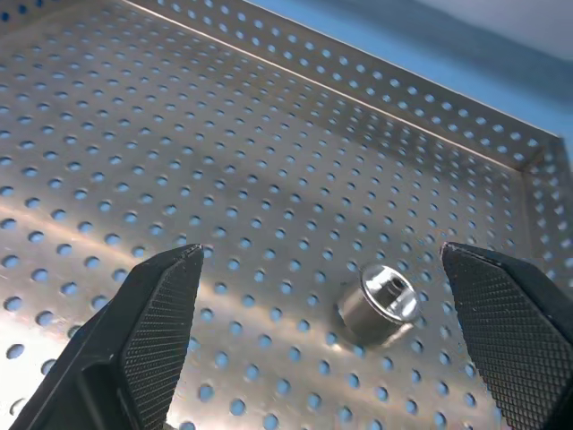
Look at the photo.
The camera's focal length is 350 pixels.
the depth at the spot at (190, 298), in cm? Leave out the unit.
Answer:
9.3
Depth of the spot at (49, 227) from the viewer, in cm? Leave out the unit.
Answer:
19.0
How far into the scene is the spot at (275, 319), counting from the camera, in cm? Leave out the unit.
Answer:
18.9
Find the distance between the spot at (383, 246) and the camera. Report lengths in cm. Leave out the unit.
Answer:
23.7
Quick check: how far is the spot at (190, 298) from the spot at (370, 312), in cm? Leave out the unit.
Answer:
10.7
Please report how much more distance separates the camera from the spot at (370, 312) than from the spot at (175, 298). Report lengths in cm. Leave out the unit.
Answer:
9.1
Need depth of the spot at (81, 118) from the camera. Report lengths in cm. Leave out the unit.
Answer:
24.1
